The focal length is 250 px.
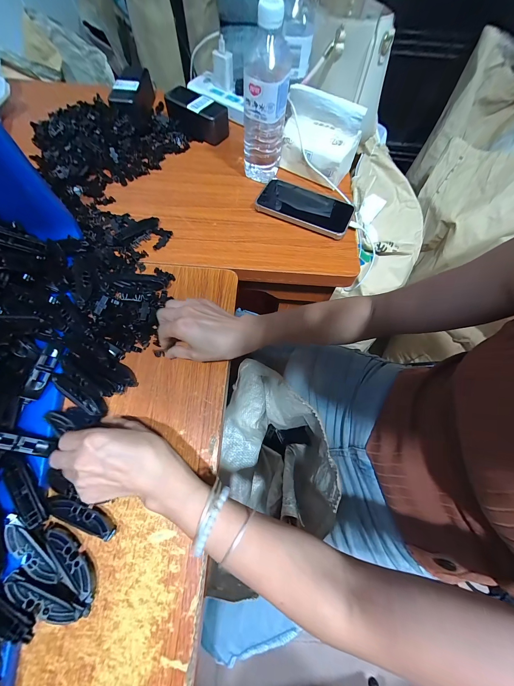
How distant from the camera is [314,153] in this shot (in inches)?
17.71

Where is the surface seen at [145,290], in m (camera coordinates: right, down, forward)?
(-0.165, -0.078, 0.378)

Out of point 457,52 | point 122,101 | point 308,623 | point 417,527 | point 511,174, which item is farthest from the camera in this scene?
point 457,52

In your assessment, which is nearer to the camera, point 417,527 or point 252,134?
point 417,527

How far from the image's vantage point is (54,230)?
370mm

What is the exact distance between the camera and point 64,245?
1.201 feet

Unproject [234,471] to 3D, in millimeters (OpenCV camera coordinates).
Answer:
(-44, 252, 501)

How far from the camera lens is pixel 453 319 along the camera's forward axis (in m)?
0.290

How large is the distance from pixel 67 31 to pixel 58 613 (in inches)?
47.69

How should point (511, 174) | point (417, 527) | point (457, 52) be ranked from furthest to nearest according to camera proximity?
point (457, 52), point (511, 174), point (417, 527)

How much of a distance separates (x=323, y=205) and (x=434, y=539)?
1.908ft

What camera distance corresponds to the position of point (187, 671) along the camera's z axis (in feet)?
0.785

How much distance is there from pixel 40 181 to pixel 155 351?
0.822 feet

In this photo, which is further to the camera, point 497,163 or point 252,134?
point 497,163

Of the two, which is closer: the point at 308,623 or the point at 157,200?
the point at 308,623

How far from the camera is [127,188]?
1.548 feet

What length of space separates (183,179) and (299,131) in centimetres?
22.6

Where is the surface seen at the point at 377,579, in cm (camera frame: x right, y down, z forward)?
(10.2, 20.2, 21.7)

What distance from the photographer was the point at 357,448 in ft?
1.221

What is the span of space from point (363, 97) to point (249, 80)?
0.277m

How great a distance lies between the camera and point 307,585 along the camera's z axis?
21.3 centimetres

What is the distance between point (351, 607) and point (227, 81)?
2.718 feet

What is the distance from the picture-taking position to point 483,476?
0.667 ft
